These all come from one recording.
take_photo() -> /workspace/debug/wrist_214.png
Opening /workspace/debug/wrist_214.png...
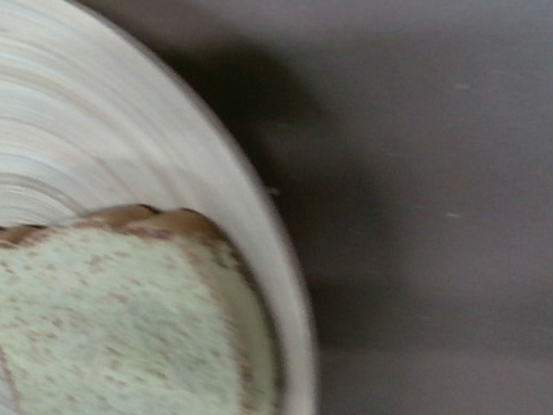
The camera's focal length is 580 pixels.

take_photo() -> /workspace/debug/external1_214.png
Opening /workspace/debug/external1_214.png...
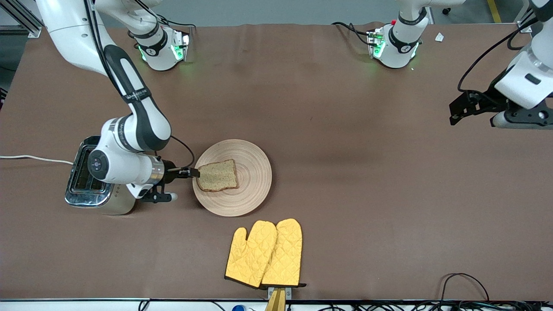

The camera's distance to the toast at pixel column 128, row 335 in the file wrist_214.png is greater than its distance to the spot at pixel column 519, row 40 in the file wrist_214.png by 36 mm.
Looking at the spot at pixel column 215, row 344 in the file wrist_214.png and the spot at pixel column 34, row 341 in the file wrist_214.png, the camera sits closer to the spot at pixel column 215, row 344 in the file wrist_214.png.
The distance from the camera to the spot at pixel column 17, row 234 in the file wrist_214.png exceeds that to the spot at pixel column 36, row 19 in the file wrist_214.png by 47 mm.
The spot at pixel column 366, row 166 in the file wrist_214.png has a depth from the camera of 222 mm.
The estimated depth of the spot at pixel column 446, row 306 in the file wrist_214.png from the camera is 227 mm.
